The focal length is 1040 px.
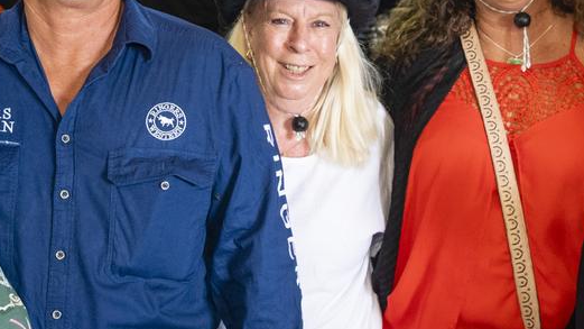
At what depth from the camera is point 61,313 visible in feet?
6.21

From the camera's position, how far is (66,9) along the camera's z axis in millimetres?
1972

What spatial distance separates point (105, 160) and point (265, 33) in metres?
0.66

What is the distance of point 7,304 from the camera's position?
69.1 inches

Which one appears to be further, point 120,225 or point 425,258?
point 425,258

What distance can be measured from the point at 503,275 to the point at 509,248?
63mm

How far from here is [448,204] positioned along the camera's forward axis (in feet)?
7.61

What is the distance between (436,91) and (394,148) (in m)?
0.17

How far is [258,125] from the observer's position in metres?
2.02

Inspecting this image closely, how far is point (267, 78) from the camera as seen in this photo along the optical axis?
2.40m

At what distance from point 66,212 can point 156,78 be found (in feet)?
0.99

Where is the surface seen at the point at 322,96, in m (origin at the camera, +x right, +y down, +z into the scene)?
(0.07, -0.15, 2.37)

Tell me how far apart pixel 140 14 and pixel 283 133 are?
1.65 ft

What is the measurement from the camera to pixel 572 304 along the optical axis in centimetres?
230

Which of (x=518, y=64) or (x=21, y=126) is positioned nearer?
(x=21, y=126)

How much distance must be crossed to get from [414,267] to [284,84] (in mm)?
508

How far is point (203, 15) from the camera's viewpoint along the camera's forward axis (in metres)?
6.65

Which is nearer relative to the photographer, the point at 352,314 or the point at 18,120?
the point at 18,120

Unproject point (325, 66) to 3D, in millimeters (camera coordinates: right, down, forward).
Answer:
(78, -221, 2380)

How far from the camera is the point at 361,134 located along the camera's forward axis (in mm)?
2362

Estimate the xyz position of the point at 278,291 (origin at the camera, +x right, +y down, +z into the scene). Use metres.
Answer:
(-0.02, 0.24, 2.01)
